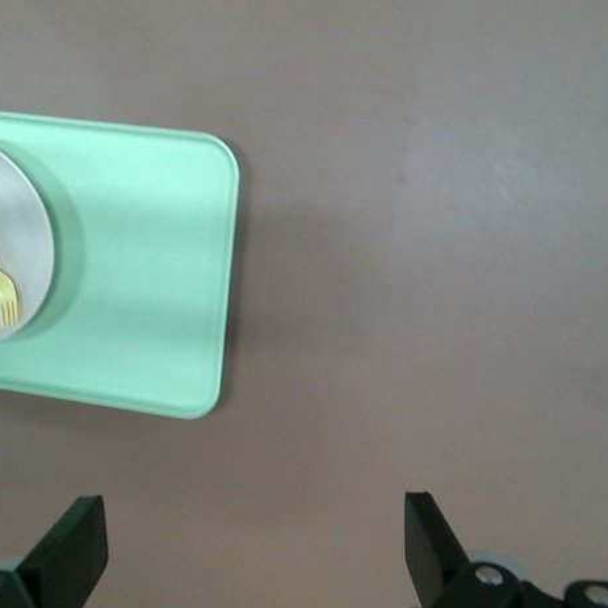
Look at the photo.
**Question:** Is the left half of the image free of the plate at pixel [16, 219]?
[A] no [B] yes
**Answer:** A

**Question:** Suppose the planner flips the frame vertically. Which side, left or right, holds the tray at pixel [126, 331]?
[A] left [B] right
**Answer:** A

